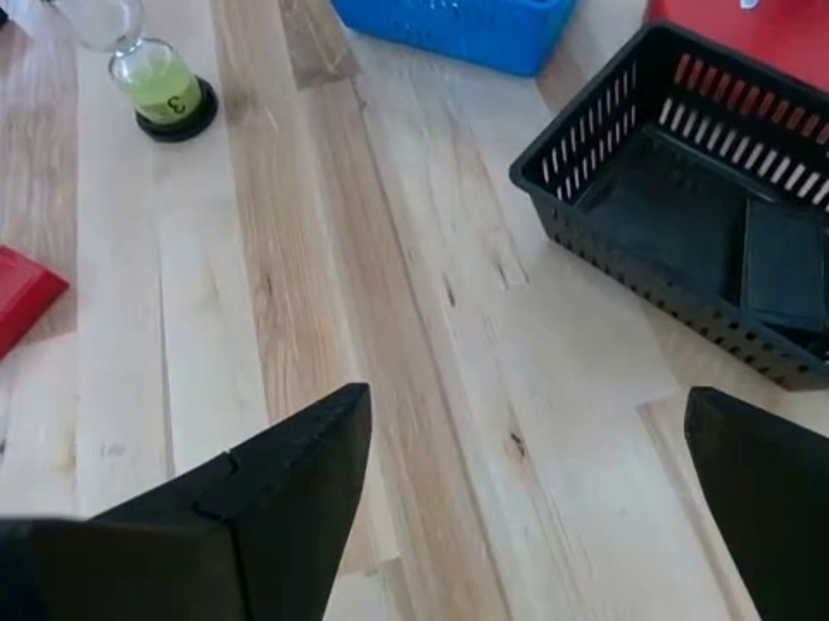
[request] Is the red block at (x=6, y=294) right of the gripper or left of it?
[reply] left
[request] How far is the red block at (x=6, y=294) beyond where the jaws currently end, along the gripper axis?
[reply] ~15.6 cm
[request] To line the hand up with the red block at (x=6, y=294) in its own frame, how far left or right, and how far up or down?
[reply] left by 23.7 cm, then down by 2.9 cm
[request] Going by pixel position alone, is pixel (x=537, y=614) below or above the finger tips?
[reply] below
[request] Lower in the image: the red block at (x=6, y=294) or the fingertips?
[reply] the fingertips
